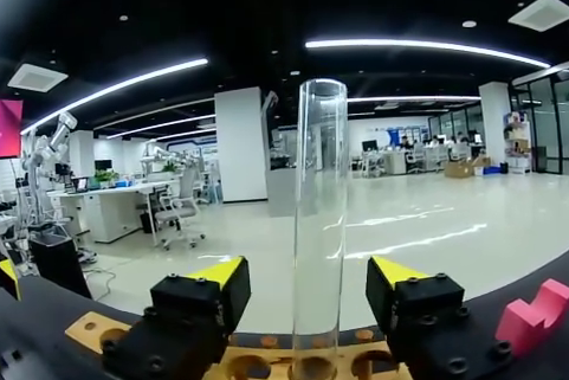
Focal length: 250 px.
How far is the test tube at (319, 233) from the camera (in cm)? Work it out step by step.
True size ≈ 1.8 cm
Endpoints: (295, 232), (343, 234)
Apparent size = √((343 - 295)² + (234 - 232)²) = 48 px
Distance from the camera = focal length × true size / apparent size = 250 × 1.8 / 48 = 9.4 cm
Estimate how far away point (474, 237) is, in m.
2.103
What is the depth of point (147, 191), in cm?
269.0
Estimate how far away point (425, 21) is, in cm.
295.5
